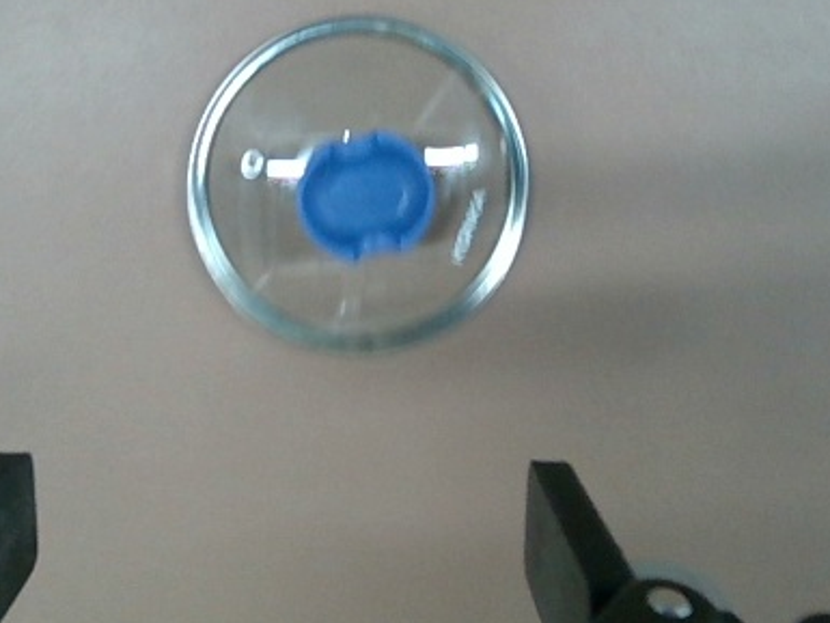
* **the lid at <354, 182> forward separation from fingertips along the tool axis (centimetres):** 21.7
* **TCP lateral offset to the lid at <354, 182> (centimetres; count left as positive):** -1.9
* **up-down alignment to the lid at <354, 182>, tool frame (centimetres; positive means up):** 4.8
